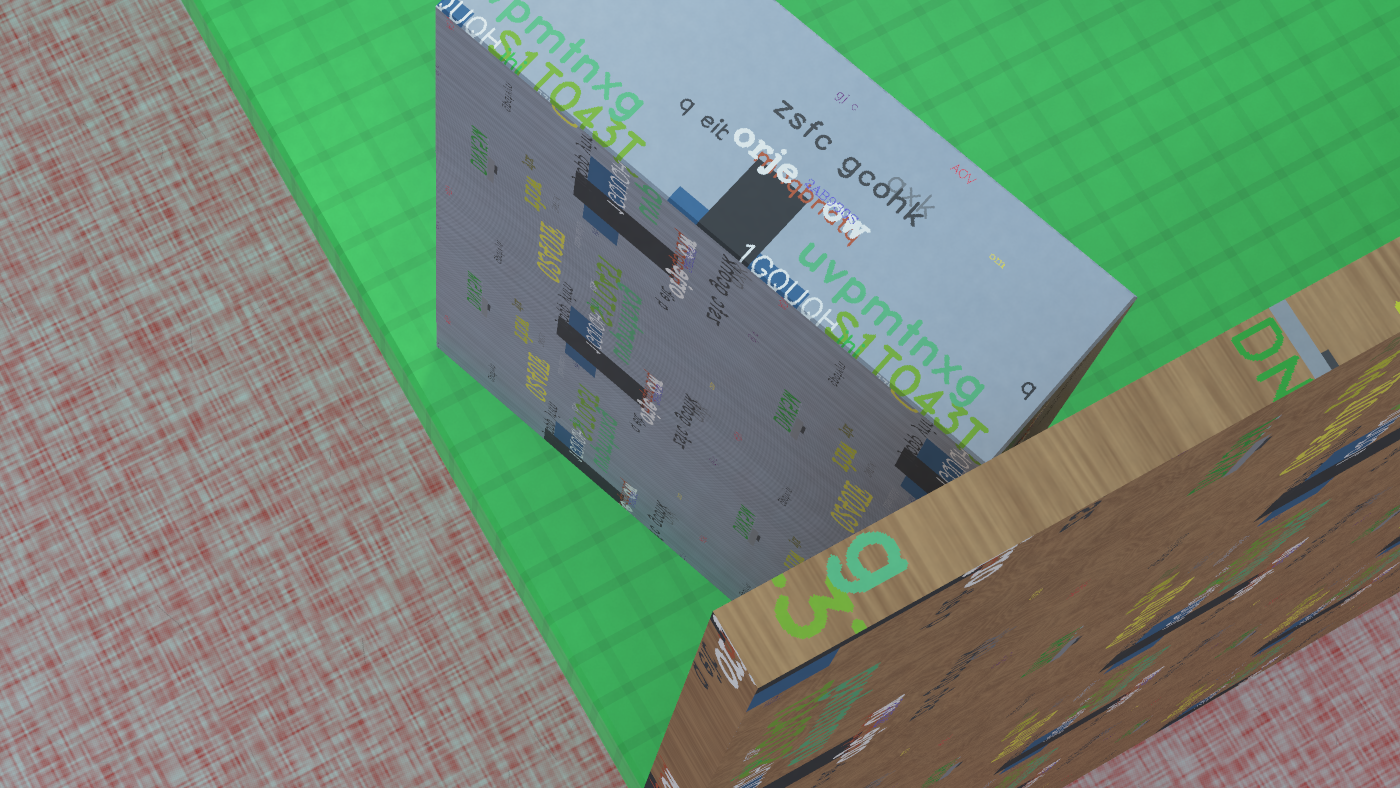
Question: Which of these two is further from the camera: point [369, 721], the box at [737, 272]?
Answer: Point [369, 721].

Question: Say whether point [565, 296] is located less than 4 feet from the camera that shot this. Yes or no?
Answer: Yes.

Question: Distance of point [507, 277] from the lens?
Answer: Approx. 2.7 feet.

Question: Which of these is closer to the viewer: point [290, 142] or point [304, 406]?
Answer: Point [290, 142].

